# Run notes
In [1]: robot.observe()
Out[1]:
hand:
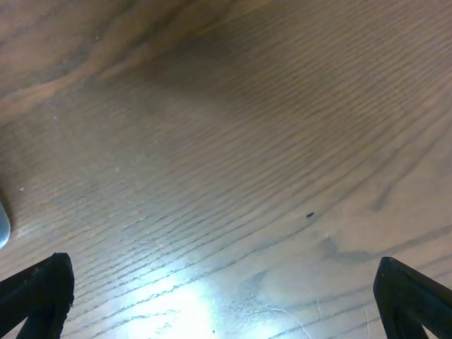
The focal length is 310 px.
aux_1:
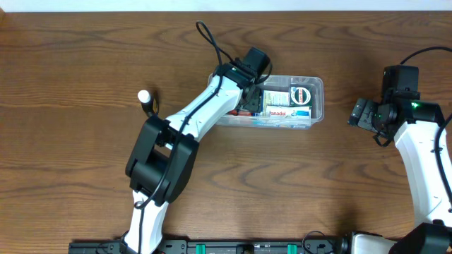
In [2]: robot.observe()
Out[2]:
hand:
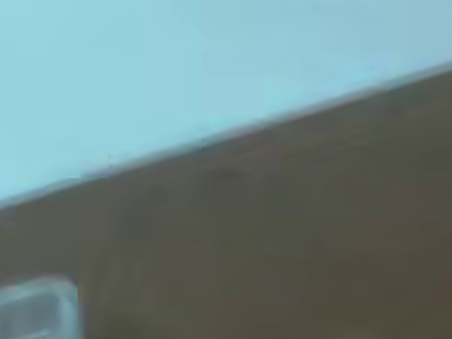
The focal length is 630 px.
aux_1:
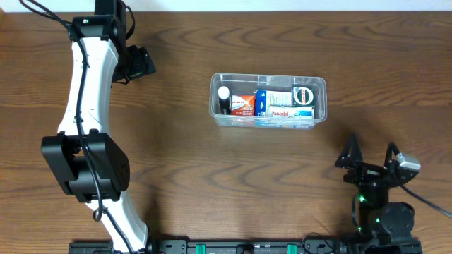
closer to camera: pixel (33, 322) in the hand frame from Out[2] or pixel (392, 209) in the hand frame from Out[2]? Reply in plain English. Pixel (33, 322) in the hand frame from Out[2], by the look of it.
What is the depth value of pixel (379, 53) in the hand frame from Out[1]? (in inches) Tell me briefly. Roughly 9.1 in from the viewpoint.
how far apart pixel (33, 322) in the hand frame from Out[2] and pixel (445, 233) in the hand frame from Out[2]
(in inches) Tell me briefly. Estimated: 11.3 in.
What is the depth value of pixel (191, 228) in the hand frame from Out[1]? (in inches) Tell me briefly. Estimated at 9.0 in.
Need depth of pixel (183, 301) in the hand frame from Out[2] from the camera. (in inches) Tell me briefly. Somewhere near 17.9 in.
